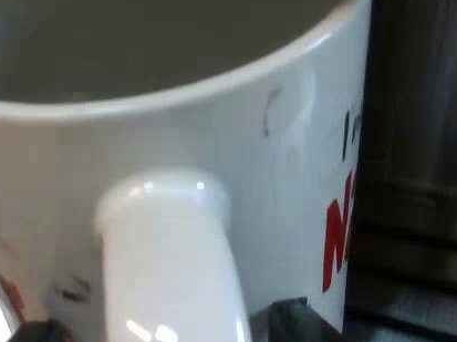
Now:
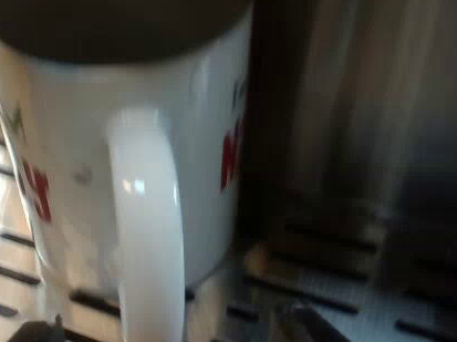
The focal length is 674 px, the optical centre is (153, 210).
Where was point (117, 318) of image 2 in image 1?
out of view
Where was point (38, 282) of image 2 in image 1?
hidden
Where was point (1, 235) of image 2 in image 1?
out of view
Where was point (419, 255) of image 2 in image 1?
out of view
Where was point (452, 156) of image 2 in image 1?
out of view
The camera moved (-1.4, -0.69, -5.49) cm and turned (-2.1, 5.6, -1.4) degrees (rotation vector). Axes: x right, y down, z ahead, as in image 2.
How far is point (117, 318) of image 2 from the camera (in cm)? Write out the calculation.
In image 1: out of view, so can't triangulate
Depth by eye ≈ 23.2 cm
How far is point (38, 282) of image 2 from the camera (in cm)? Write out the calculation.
In image 1: hidden, so can't triangulate
Depth by eye ≈ 24.4 cm
